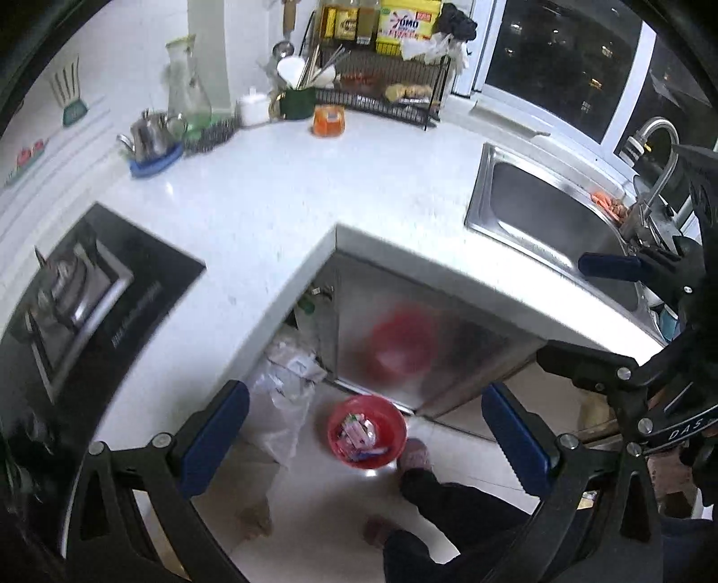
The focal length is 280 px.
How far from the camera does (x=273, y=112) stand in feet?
1.57

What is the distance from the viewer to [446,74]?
484mm

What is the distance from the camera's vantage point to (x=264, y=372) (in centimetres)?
56.1

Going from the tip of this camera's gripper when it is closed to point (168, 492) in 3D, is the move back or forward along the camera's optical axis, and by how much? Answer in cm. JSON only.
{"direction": "back", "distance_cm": 8.8}

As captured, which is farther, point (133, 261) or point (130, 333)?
point (133, 261)

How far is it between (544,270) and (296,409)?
2.442 feet

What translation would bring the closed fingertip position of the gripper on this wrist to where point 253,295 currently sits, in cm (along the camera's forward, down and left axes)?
(12.6, -4.2, 10.8)

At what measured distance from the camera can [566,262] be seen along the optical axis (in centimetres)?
61.0

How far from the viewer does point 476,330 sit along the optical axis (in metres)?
0.38

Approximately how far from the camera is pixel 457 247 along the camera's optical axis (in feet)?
1.06

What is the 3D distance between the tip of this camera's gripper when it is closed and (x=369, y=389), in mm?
784

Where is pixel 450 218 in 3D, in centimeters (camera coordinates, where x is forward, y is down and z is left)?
(35.3, -11.6, -12.1)

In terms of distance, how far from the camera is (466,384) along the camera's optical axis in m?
0.55

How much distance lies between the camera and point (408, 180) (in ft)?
1.30

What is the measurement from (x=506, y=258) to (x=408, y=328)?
0.21 metres

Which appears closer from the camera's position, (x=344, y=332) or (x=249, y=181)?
(x=249, y=181)

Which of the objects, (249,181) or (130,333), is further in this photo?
(249,181)

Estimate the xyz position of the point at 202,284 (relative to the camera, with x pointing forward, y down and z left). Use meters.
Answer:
(0.256, -0.020, 0.170)

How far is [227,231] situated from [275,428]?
62.7 cm

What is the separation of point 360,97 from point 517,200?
1.534 feet

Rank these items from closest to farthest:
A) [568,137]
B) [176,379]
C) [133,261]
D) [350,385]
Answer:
[176,379]
[133,261]
[568,137]
[350,385]

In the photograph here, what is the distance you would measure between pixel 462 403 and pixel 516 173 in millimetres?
601

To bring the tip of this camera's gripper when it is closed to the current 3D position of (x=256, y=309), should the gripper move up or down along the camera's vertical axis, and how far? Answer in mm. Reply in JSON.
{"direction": "up", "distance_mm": 28}

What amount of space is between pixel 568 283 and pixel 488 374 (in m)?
0.24

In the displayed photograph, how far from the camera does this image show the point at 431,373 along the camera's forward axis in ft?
1.89

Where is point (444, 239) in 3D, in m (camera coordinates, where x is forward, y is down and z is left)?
(0.326, -0.079, -0.102)

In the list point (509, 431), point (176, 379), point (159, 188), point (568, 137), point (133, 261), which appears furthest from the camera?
point (568, 137)
